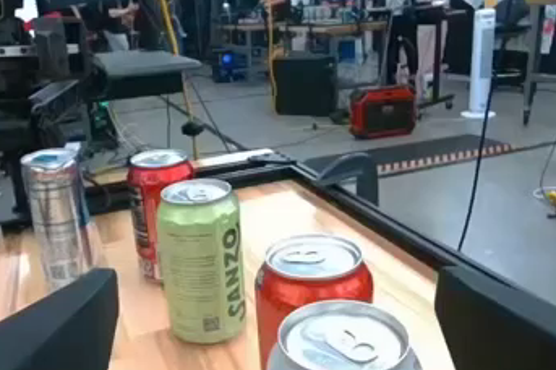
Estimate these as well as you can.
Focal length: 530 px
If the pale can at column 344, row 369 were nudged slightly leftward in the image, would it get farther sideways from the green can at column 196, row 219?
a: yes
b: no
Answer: b: no
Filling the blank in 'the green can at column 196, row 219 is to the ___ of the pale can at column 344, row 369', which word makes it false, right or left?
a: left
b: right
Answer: b: right
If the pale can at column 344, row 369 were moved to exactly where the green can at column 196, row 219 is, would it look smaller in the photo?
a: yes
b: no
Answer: a: yes
